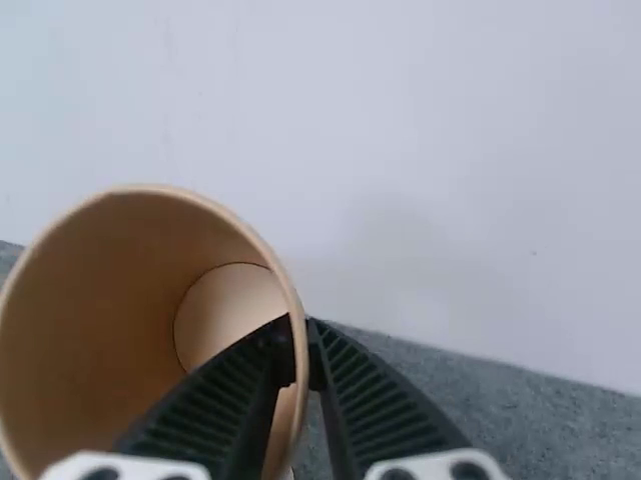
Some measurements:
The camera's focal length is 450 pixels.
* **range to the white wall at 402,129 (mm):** 303
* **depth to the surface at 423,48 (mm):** 273
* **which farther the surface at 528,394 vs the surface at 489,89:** surface at 528,394
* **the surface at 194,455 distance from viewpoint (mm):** 79
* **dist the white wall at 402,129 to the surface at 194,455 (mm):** 261
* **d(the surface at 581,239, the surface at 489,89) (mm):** 132
